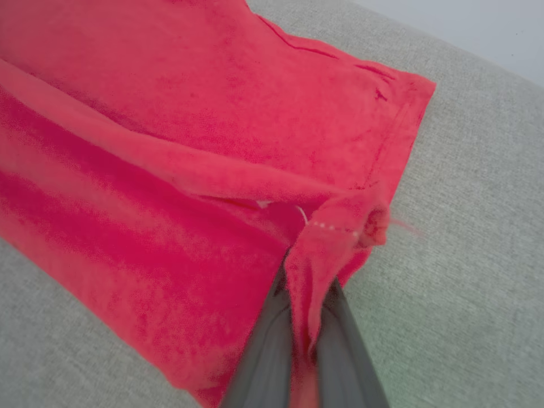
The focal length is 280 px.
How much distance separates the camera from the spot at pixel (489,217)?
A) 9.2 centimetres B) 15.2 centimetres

B

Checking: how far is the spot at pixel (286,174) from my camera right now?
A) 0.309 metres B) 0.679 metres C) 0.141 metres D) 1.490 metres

C

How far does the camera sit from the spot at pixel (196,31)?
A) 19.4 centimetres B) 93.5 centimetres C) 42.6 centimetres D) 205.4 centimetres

A

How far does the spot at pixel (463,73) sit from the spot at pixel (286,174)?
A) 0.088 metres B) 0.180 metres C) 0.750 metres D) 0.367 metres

B

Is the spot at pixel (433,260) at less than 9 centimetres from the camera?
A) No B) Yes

A

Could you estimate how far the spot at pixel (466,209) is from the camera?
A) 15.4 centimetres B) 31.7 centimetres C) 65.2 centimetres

A

